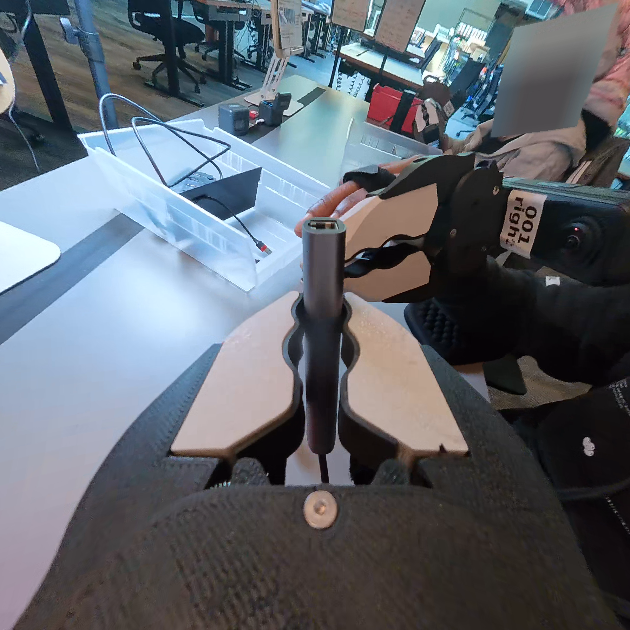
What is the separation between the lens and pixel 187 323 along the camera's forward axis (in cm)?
35.5

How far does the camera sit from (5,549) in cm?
20.1

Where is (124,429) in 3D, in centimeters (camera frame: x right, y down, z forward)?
(-17.5, 10.5, 26.5)

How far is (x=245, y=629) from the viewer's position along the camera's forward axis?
3.8 centimetres

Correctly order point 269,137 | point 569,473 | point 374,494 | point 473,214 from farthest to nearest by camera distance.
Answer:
point 269,137 > point 569,473 > point 473,214 > point 374,494

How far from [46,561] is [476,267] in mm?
372

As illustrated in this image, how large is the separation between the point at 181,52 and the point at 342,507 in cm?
409.2

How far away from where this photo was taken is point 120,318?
0.336 m

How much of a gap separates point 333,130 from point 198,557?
1203 mm

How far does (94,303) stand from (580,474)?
56.6cm

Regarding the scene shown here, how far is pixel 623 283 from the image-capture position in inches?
5.31

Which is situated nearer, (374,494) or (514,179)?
(374,494)

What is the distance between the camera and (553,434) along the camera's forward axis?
1.084 ft

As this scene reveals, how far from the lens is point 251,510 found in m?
0.050

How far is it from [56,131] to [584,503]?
2.819 m

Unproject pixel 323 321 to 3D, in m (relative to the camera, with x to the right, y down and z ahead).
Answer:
(0.003, 0.003, 0.113)

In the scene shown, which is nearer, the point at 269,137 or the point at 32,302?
the point at 32,302

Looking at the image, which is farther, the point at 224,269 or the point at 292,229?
the point at 292,229

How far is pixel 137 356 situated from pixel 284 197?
1.164 ft

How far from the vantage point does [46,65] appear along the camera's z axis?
1.665m

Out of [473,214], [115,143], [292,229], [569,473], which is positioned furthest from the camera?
[292,229]

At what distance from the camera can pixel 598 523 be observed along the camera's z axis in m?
0.259

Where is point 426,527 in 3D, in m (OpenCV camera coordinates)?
(0.019, 0.036, 0.047)
